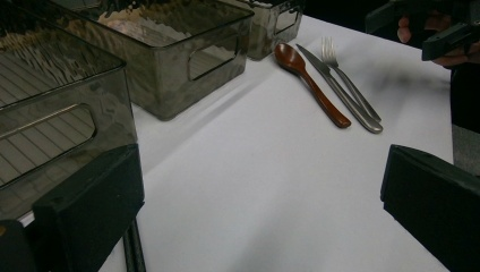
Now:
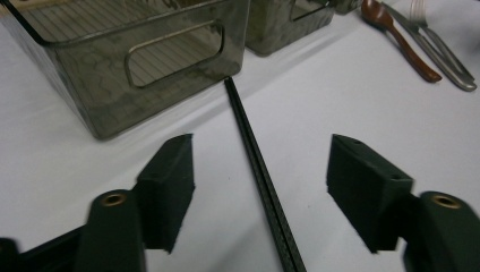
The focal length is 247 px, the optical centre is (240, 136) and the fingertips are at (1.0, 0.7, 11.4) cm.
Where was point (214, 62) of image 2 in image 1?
[93, 144]
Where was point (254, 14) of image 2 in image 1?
[143, 76]
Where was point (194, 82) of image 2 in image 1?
[73, 166]
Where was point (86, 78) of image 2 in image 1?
out of view
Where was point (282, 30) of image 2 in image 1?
[182, 91]
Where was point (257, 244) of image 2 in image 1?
out of view
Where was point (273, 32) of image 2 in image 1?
[170, 95]
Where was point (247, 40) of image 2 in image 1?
[145, 104]
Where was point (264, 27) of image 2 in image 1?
[158, 92]
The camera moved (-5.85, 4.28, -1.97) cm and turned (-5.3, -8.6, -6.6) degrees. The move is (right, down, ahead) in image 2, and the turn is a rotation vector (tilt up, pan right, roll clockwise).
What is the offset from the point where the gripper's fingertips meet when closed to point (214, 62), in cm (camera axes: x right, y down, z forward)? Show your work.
In image 1: (93, 144)
Lens distortion: small
With the camera's turn undone = (93, 144) rotated by (5.3, 8.6, 6.6) degrees = (140, 108)
Shift in x = 140 − 214 = -74 px
Pixels from centre = 140 − 240 = -100 px
Depth = (focal length × move right − pixels from centre × move ahead) / shift = (247 × (-5.85) − (-100) × (-1.97)) / (-74) = (-1444.95 − 197) / (-74) = -1641.95 / (-74) = 22.2 cm
Right of the camera = (x − centre x) × depth / focal length = (214 − 240) × 22.2 / 247 = -2.3 cm
Down from the camera = (y − centre y) × depth / focal length = (62 − 136) × 22.2 / 247 = -6.7 cm
Offset = (right, down, depth) − fingertips = (-2.3, -6.7, 22.2) − (1.0, 0.7, 11.4) = (-3.3, -7.4, 10.8) cm
Is that point where the fingertips would close? no
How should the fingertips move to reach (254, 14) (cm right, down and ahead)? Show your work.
In image 1: (143, 76)
Lens distortion: small
With the camera's turn undone = (143, 76) rotated by (5.3, 8.6, 6.6) degrees = (190, 46)
Shift in x = 190 − 254 = -64 px
Pixels from centre = 190 − 240 = -50 px
Depth = (focal length × move right − pixels from centre × move ahead) / shift = (247 × (-5.85) − (-50) × (-1.97)) / (-64) = (-1444.95 − 98.5) / (-64) = -1543.45 / (-64) = 24.1 cm
Right of the camera = (x − centre x) × depth / focal length = (254 − 240) × 24.1 / 247 = 1.4 cm
Down from the camera = (y − centre y) × depth / focal length = (14 − 136) × 24.1 / 247 = -11.9 cm
Offset = (right, down, depth) − fingertips = (1.4, -11.9, 24.1) − (1.0, 0.7, 11.4) = (0.4, -12.6, 12.7) cm
Is that point where the fingertips would close? no
